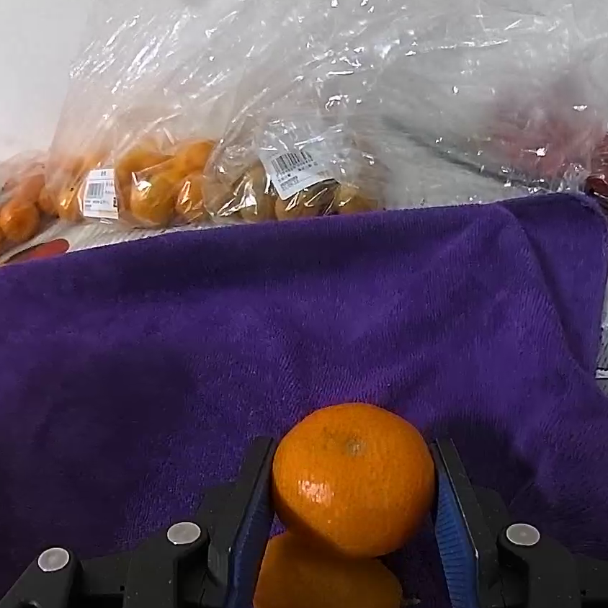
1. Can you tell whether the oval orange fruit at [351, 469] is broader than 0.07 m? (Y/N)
N
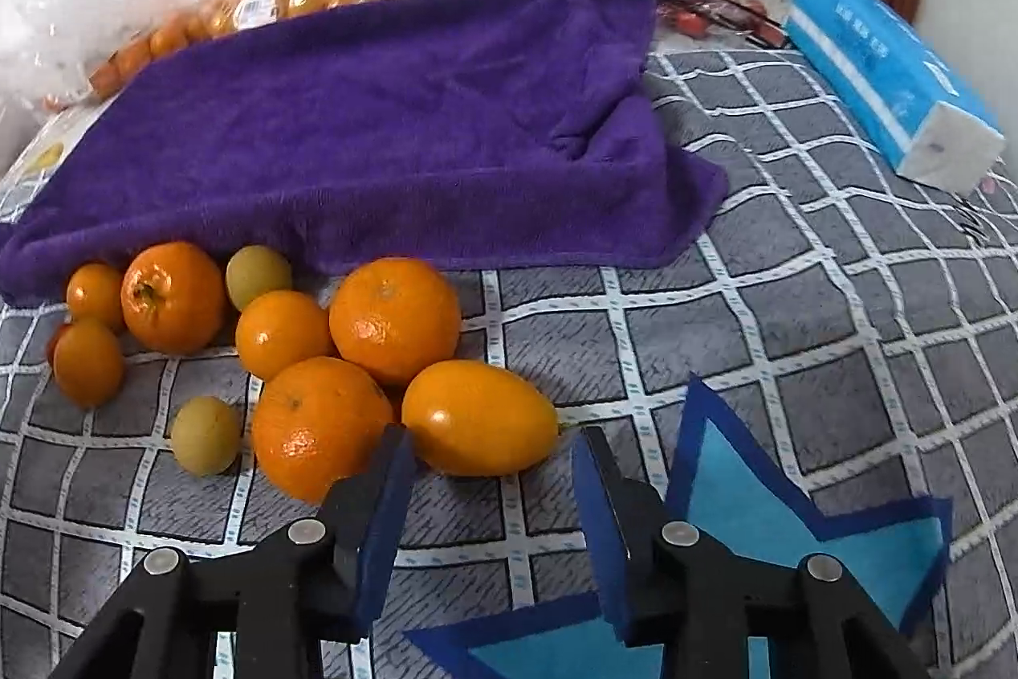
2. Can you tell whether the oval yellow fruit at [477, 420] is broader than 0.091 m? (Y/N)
N
